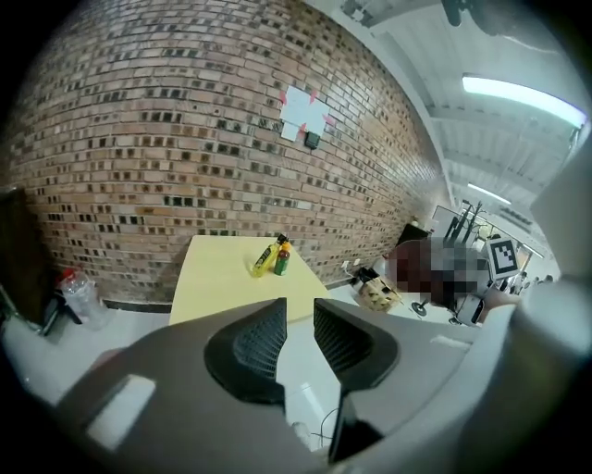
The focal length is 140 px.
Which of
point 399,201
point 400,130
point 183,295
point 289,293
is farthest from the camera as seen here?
point 399,201

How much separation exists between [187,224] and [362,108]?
1451 millimetres

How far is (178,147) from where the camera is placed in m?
0.497

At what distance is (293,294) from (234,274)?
10.43 inches

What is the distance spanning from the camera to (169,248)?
2.211ft

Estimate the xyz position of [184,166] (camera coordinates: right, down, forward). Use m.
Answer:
(-0.573, -0.336, 0.550)

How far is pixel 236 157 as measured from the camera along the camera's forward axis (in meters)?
0.655

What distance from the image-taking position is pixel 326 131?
794 mm

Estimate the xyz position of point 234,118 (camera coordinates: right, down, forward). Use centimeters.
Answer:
(-32.2, -58.2, 55.3)

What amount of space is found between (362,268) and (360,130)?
165.1cm

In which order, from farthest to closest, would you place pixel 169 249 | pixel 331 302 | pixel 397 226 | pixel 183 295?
pixel 397 226 → pixel 169 249 → pixel 183 295 → pixel 331 302

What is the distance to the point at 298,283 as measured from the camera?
2.000 ft

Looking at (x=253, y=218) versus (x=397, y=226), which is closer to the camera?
(x=253, y=218)

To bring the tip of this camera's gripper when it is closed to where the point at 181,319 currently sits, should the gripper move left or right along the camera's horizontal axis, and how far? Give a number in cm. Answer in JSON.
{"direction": "left", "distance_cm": 35.7}

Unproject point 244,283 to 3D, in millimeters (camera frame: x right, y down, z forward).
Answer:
(-216, 207, 525)

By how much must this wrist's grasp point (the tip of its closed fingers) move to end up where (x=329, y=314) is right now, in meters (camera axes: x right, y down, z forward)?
(0.013, 0.000, -0.028)

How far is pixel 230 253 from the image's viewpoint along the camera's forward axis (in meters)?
0.675

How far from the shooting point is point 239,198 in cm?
76.0

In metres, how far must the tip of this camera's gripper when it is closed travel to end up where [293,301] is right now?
0.457

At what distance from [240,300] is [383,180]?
156.8 cm

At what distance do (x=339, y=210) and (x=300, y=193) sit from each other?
0.419 metres

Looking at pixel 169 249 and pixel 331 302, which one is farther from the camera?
pixel 169 249

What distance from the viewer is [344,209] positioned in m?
1.184

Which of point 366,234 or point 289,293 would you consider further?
point 366,234

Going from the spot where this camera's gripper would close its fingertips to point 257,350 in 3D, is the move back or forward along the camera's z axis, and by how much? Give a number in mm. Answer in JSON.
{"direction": "back", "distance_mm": 39}

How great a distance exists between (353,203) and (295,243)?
2.097 ft

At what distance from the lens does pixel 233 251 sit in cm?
69.8
